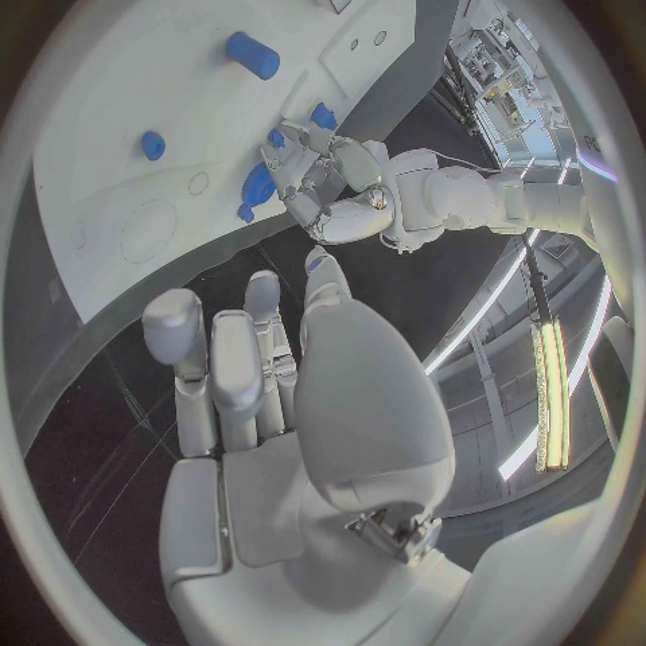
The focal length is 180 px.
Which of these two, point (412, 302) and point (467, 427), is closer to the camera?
point (412, 302)

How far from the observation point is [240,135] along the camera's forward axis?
13.7cm

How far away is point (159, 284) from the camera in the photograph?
0.196m

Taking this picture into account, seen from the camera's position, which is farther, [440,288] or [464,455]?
[464,455]

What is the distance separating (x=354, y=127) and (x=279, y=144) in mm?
254

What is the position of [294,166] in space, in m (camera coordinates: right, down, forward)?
(-0.039, -0.217, 0.269)

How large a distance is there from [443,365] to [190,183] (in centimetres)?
351.0

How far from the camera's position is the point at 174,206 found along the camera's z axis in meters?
0.134

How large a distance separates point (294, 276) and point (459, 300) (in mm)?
992

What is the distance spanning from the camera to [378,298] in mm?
1014

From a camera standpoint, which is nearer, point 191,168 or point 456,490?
point 191,168

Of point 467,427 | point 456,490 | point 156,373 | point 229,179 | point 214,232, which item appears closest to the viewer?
point 229,179

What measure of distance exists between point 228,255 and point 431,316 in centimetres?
109.9

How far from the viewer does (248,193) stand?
20.9 centimetres

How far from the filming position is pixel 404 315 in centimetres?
102.0

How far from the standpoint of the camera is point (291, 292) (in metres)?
0.959

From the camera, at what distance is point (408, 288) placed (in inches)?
37.22

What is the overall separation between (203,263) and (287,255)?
0.696 meters

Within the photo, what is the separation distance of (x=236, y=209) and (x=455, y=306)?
118.4 centimetres

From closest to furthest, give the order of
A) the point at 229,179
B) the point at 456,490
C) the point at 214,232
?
the point at 229,179 < the point at 214,232 < the point at 456,490

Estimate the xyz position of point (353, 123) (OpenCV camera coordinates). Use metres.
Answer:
(0.076, -0.331, 0.285)

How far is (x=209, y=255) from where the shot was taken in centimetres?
27.1

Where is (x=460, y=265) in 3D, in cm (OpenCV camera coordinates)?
(79.8, -25.0, 79.7)
